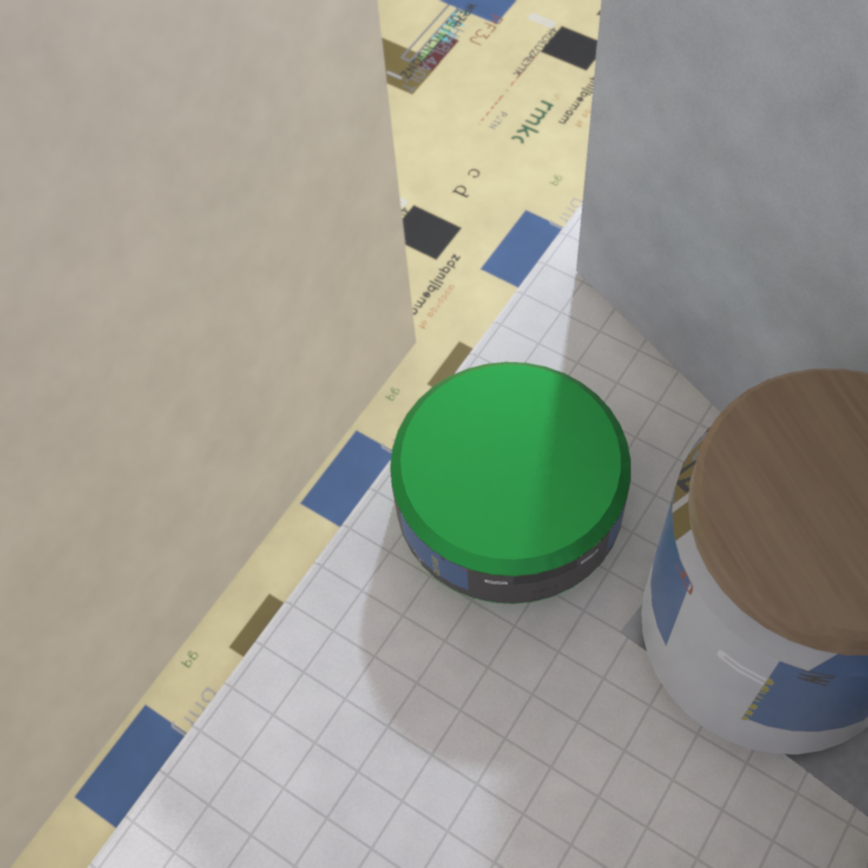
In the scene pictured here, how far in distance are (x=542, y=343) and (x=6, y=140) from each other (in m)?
0.32

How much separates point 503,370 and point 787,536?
145mm

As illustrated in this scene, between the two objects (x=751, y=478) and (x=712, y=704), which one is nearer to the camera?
(x=751, y=478)

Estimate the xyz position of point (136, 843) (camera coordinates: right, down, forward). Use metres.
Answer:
(-0.098, 0.135, 0.383)

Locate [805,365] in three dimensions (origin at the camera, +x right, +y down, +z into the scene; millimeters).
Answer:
(123, -23, 384)

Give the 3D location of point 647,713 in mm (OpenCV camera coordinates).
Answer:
(73, 95, 396)

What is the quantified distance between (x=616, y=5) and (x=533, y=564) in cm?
18.0

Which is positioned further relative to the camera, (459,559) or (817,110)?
(459,559)

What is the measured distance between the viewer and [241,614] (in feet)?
3.60

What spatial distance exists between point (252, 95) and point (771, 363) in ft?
1.58

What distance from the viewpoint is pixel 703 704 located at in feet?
1.22

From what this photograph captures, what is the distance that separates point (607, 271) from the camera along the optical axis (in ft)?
1.52

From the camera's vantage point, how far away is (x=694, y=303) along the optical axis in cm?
42.1

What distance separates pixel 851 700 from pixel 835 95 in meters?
0.17

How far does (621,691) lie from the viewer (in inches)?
15.74

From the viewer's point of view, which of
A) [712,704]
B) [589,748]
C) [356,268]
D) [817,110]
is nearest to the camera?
[817,110]

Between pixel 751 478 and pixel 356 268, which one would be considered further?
pixel 356 268

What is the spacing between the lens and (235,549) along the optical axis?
108.9cm

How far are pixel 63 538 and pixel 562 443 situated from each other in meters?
0.52

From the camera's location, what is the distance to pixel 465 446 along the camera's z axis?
0.41 meters

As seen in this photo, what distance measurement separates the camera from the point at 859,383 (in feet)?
1.08

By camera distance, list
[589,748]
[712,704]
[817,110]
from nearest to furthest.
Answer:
[817,110] < [712,704] < [589,748]

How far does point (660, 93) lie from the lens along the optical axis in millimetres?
366
